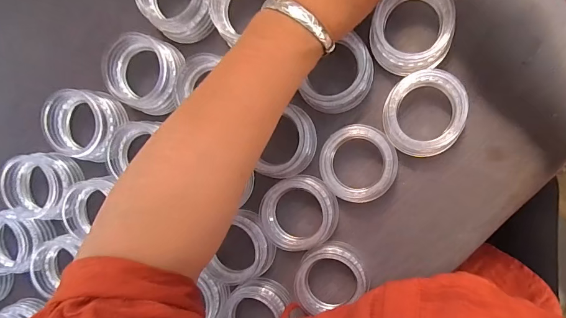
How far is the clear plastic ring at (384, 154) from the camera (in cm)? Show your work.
Edges: (358, 124), (358, 203)
Actual size ≈ 6.9 cm
Size in the image = 203 - 124 = 79 px
Focal length ≈ 350 px
Distance from the camera = focal length · actual size / size in the image = 350 · 6.9 / 79 = 30.6 cm
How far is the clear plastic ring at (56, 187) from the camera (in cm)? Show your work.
Edges: (0, 178), (83, 177)
Actual size ≈ 8.2 cm
Size in the image = √((83 - 0)² + (178 - 177)²) = 83 px
Distance from the camera = focal length · actual size / size in the image = 350 · 8.2 / 83 = 34.6 cm
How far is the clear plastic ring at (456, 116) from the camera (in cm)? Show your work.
Edges: (426, 69), (426, 157)
Actual size ≈ 7.4 cm
Size in the image = 157 - 69 = 88 px
Distance from the camera = focal length · actual size / size in the image = 350 · 7.4 / 88 = 29.4 cm
